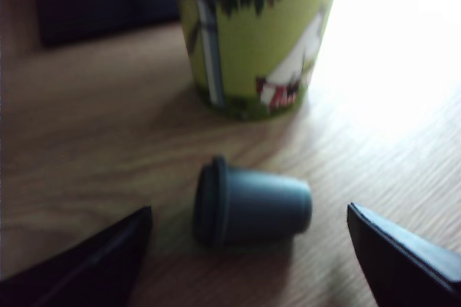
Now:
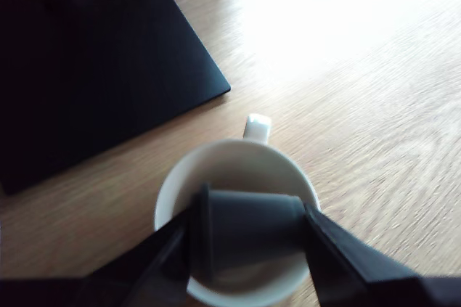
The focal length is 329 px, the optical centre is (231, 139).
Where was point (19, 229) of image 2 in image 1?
[44, 69]
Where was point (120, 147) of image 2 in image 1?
[153, 29]
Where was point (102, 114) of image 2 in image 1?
[142, 5]
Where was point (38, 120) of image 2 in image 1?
[85, 6]
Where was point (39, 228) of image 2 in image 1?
[62, 69]
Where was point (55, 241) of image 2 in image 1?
[74, 78]
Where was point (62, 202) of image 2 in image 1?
[89, 56]
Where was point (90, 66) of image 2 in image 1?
out of view
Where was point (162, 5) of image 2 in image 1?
out of view
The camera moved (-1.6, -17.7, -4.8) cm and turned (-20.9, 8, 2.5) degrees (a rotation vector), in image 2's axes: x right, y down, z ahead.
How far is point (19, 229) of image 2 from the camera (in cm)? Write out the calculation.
Same point in image 1: (44, 69)
Lens distortion: small
Without the rotation = (44, 69) rotated by (20.9, -8, -2.5) degrees = (-70, -78)
Shift in y = -78 - 229 = -307 px
Pixels from centre = -78 - 139 = -217 px
Depth = (focal length * move down - pixels from centre * move ahead) / shift = (329 * (-17.7) - (-217) * (-4.8)) / (-307) = (-5823.3 - 1041.6) / (-307) = -6864.9 / (-307) = 22.4 cm
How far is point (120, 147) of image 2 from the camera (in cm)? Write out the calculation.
Same point in image 1: (153, 29)
Lens distortion: small
Without the rotation = (153, 29) rotated by (20.9, -8, -2.5) degrees = (68, -136)
Shift in y = -136 - 147 = -283 px
Pixels from centre = -136 - 139 = -275 px
Depth = (focal length * move down - pixels from centre * move ahead) / shift = (329 * (-17.7) - (-275) * (-4.8)) / (-283) = (-5823.3 - 1320) / (-283) = -7143.3 / (-283) = 25.2 cm
